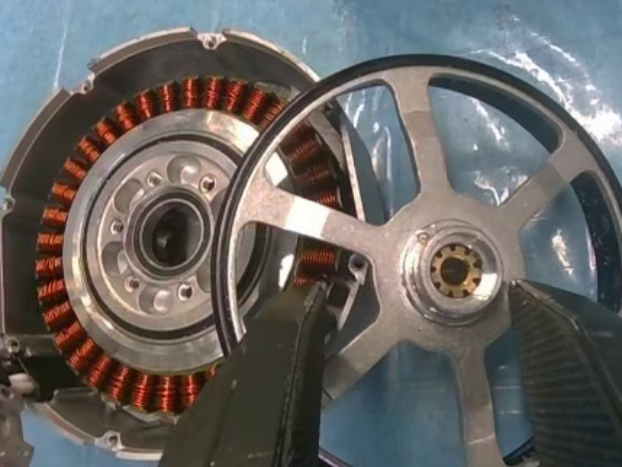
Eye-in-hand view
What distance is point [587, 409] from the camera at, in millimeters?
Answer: 67 millimeters
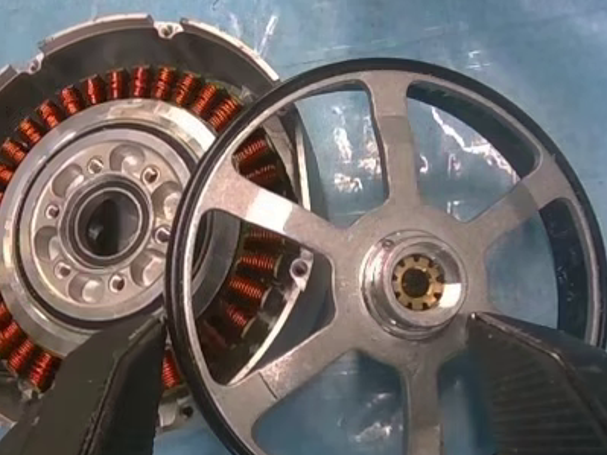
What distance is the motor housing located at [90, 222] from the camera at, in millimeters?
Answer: 133 millimeters
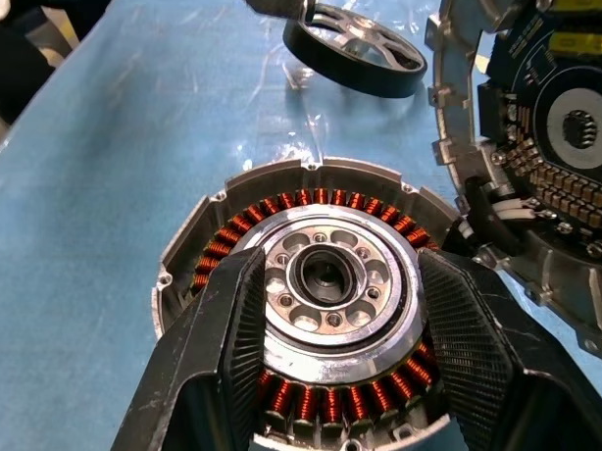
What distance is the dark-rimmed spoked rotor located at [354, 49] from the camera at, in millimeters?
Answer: 213 millimeters
